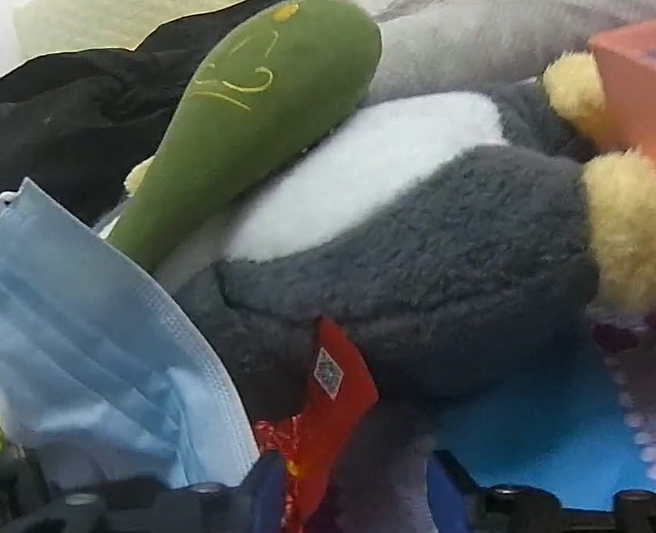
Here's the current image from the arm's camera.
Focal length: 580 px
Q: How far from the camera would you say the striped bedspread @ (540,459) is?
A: Around 0.190 metres.
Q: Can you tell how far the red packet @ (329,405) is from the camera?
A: Around 0.202 metres.
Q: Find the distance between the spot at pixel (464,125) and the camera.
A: Around 0.227 metres.
